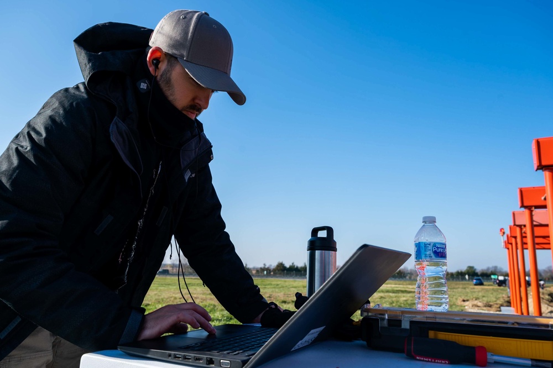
Let me know how far beyond the spot at [0, 263] the spot at [251, 308] sits along the viewing direction. Use cm. Format: JSON -> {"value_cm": 36.2}
what depth is the gray baseball cap at
Use cm. Format: JSON -> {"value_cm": 110.3}
When you look at this photo, can you tell me which of the two, the spot at [41, 258] or the spot at [196, 47], is positioned farther away from the camera that took it? Format: JSON -> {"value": "spot at [196, 47]"}
Measure the spot at [41, 258] to the gray baseball cap located at [199, 48], straight line. Use cm. Format: JSON -> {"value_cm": 52.4}
